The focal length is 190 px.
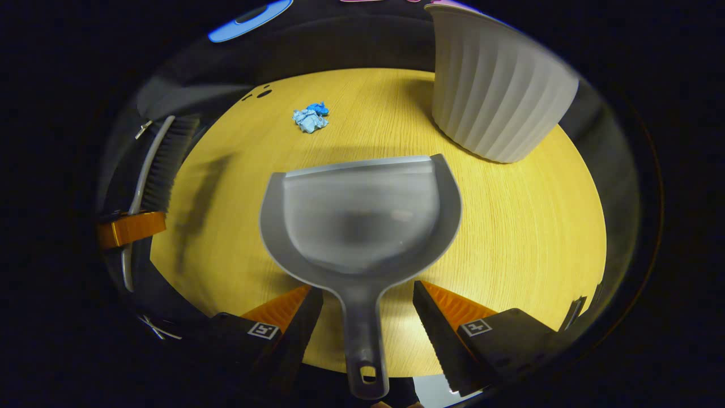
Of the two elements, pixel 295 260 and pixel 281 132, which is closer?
pixel 295 260

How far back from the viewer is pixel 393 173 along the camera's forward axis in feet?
0.650

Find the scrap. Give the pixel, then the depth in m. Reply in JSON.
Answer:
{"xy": [310, 119], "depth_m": 0.246}

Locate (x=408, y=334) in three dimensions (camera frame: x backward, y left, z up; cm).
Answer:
(-13.4, -4.5, -14.2)

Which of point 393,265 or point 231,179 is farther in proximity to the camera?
point 231,179

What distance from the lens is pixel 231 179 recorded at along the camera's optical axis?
0.789ft

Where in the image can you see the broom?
(164, 164)

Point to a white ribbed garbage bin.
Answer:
(498, 96)

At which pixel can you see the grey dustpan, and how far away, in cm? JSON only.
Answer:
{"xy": [363, 220], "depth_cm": 18.5}

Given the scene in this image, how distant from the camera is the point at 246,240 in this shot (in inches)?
7.66

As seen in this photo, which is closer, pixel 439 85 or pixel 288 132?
pixel 439 85

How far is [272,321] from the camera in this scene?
0.077m

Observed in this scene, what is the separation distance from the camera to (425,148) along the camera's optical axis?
230 millimetres

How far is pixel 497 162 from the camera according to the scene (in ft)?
0.690

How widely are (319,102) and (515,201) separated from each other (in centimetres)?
40.3

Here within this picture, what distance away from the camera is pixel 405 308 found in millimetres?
148

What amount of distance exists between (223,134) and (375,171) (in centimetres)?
42.6

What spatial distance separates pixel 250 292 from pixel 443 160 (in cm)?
28.4

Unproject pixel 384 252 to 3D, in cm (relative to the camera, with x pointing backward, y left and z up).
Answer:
(-17.1, -2.0, -4.9)

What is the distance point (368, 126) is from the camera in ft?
0.845

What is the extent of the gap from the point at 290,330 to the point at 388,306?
107mm
